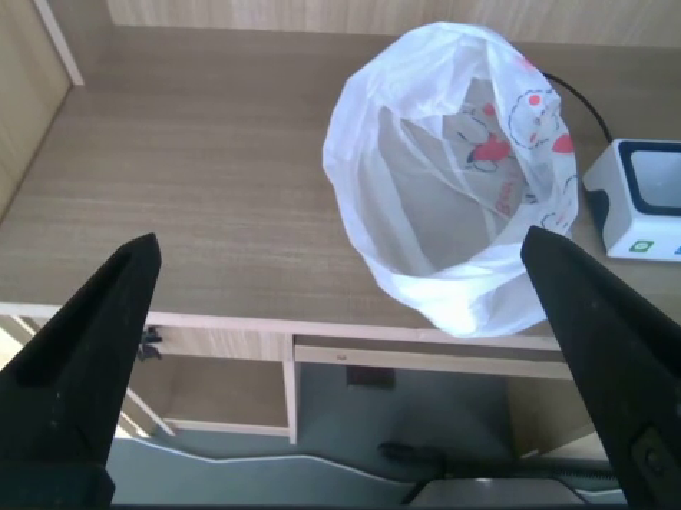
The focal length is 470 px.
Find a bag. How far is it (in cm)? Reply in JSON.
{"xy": [453, 171], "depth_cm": 54.0}
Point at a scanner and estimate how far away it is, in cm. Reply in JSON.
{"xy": [658, 199], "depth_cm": 45.5}
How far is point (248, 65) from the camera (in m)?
0.645
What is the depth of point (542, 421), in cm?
94.3
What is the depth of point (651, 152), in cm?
47.9
